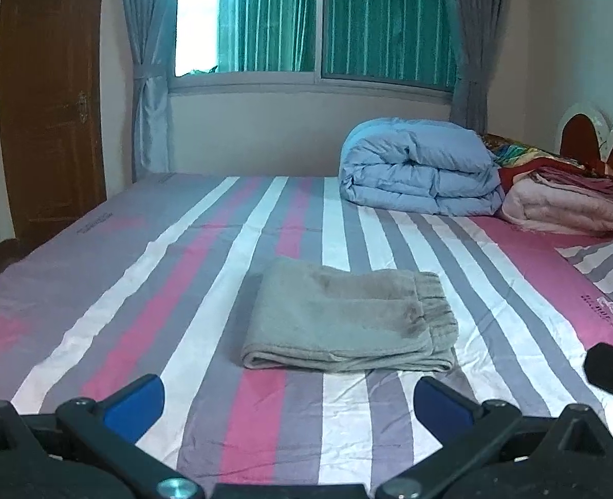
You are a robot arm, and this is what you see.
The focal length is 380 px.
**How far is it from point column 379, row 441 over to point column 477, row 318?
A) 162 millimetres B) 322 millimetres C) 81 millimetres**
B)

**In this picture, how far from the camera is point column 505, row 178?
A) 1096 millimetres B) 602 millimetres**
A)

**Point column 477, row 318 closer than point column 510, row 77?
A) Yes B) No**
A)

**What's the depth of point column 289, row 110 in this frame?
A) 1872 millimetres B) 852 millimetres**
A)

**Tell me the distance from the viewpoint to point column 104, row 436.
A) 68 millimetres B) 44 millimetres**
A)

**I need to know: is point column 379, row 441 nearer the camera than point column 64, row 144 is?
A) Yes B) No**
A)

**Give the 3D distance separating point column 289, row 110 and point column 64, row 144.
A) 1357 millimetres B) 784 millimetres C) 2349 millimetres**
A)

